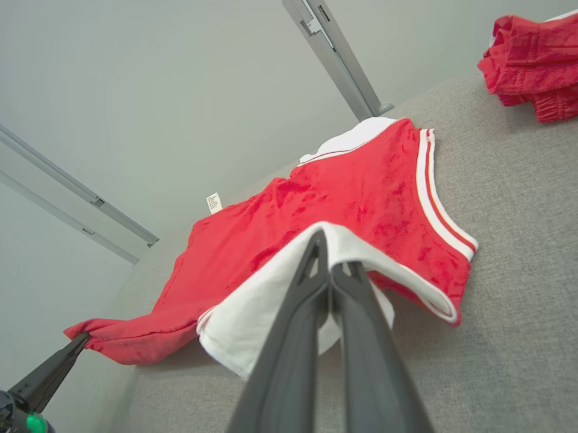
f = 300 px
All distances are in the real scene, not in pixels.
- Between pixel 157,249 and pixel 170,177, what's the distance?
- 39.9 centimetres.
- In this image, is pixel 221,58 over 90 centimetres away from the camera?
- No.
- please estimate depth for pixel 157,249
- 67.8 centimetres.
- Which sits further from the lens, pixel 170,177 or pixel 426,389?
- Pixel 170,177.
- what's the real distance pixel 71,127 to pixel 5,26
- 28.0 centimetres.
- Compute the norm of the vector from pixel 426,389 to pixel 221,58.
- 76.2 centimetres.
